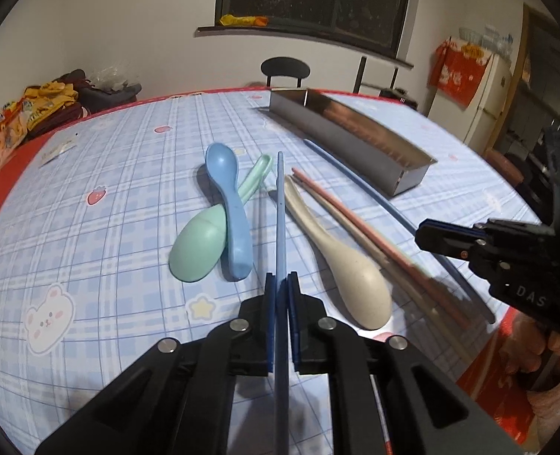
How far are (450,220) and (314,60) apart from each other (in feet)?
4.371

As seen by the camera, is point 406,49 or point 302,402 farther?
point 406,49

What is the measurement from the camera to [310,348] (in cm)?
7.1

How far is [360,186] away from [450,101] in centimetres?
191.4

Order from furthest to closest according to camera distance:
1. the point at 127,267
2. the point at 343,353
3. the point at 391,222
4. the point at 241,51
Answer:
the point at 241,51 → the point at 391,222 → the point at 127,267 → the point at 343,353

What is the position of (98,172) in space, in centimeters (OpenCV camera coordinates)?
(-22.6, -6.7, 21.2)

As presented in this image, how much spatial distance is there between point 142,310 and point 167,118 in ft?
1.090

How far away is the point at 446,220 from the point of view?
222 millimetres

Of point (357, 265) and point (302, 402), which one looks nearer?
point (302, 402)

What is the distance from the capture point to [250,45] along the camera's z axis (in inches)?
36.61

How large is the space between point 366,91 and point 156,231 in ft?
5.654

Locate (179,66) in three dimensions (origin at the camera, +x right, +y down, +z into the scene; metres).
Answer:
(-0.513, -0.823, 0.877)

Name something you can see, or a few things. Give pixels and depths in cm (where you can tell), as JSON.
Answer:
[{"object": "green spoon", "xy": [198, 246], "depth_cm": 14.5}, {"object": "blue chopstick", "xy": [280, 216]}, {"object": "beige spoon", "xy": [350, 272], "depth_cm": 14.4}, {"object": "blue spoon", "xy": [229, 205], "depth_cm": 16.7}]

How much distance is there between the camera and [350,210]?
19.7 centimetres

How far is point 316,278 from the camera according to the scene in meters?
0.156

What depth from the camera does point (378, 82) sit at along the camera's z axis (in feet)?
4.388

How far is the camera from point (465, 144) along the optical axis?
4.183 ft

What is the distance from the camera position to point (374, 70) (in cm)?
125.2
